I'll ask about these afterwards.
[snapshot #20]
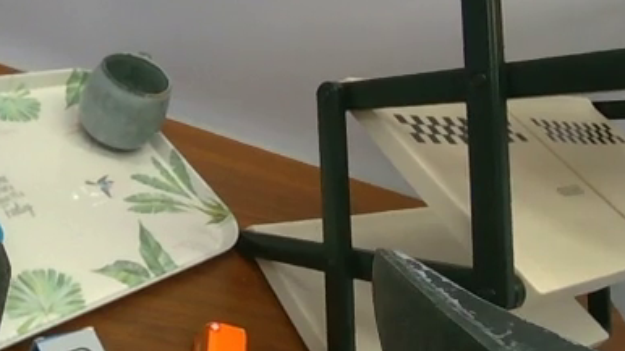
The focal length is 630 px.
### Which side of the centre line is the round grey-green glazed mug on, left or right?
Left.

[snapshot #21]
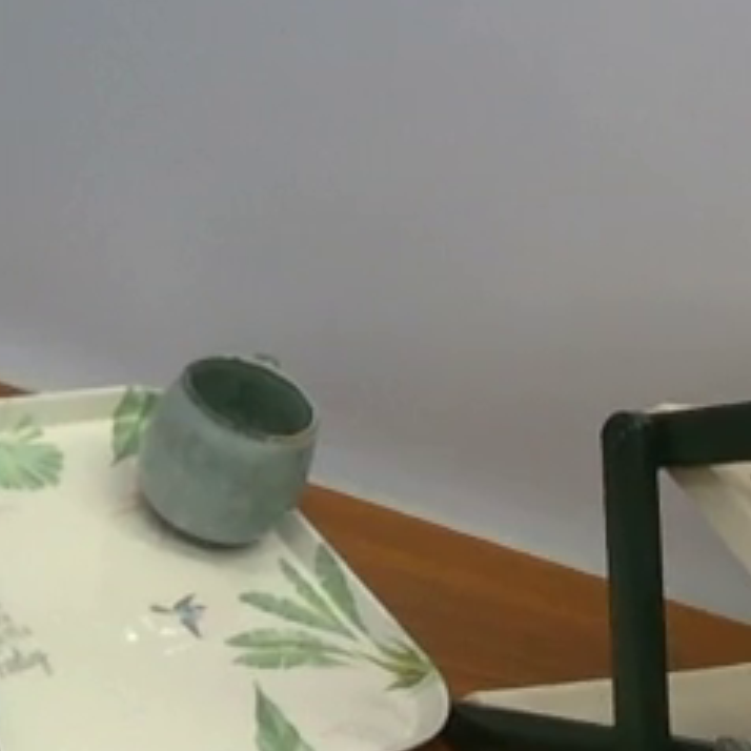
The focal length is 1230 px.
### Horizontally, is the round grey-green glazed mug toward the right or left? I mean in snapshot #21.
Left.

